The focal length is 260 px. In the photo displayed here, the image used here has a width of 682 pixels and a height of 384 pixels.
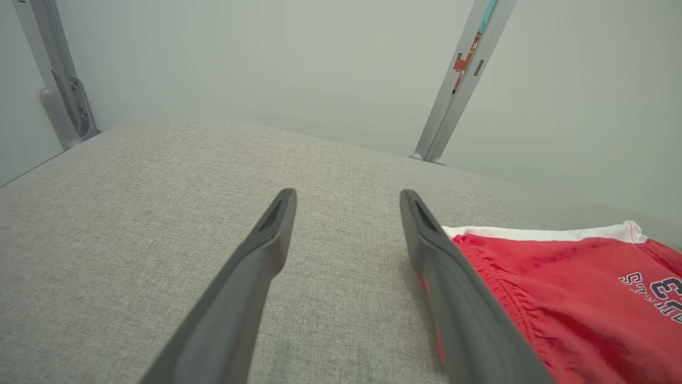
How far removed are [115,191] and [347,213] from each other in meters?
0.222

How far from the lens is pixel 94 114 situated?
770 millimetres

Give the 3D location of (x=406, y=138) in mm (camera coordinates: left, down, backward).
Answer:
(-178, -117, -698)

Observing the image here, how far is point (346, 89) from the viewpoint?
644mm

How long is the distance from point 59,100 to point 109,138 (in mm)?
549

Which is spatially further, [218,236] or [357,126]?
[357,126]

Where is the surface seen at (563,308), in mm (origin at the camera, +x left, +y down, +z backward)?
(-163, 93, -181)

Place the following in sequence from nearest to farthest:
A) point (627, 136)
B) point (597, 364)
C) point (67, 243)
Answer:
point (597, 364)
point (67, 243)
point (627, 136)

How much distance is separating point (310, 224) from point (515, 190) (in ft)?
1.077

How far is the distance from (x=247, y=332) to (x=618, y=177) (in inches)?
39.95

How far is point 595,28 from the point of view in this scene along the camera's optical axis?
51.0 cm

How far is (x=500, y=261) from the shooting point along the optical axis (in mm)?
218

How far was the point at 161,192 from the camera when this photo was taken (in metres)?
0.243

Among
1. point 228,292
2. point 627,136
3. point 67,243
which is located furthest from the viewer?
point 627,136

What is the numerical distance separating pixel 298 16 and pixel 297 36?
0.039m

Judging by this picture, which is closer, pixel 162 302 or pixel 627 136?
pixel 162 302

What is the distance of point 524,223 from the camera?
0.307 metres

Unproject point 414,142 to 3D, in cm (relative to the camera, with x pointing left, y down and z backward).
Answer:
(-20.0, -10.7, -70.4)

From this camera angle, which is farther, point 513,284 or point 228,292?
point 513,284

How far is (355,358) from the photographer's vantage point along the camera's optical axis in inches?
6.28

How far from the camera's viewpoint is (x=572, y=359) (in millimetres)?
160

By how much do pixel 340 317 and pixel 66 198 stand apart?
26.2 cm

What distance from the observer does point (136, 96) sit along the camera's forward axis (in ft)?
2.365
